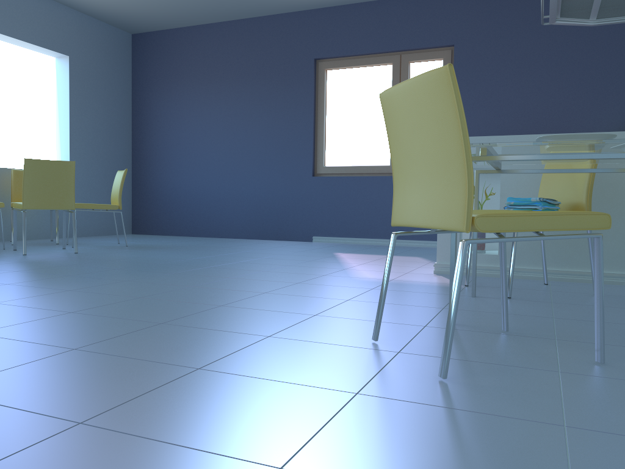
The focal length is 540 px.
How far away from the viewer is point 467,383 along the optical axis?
1.19 meters

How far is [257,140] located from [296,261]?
2670mm

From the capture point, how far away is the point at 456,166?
1.22 metres

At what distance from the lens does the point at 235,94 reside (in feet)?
20.4

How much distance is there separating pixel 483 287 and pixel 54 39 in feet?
17.1

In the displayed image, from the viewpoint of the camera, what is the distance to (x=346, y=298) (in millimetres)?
2285

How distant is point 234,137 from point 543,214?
5284 millimetres

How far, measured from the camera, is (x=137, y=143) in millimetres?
6792

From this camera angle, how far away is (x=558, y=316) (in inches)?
77.2

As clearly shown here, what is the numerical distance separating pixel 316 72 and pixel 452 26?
1485mm

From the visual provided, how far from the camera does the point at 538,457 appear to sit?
33.1 inches

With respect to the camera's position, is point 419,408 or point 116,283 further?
point 116,283

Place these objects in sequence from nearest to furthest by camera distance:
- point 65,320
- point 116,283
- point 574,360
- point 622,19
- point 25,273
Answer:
point 574,360 → point 65,320 → point 116,283 → point 25,273 → point 622,19

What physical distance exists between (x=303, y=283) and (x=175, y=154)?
4.37 meters

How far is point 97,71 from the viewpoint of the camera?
627cm

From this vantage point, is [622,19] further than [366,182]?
No

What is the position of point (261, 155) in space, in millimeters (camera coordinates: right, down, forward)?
(-575, -892, 6111)

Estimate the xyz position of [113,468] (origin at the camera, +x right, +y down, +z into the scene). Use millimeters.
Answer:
(-287, 338, 783)

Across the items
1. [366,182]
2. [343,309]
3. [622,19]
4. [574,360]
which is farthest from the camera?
[366,182]

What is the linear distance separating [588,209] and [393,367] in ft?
5.24

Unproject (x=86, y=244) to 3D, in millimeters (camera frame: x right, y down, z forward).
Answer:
(-2102, 94, 5031)

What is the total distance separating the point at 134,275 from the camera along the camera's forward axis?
2.92m
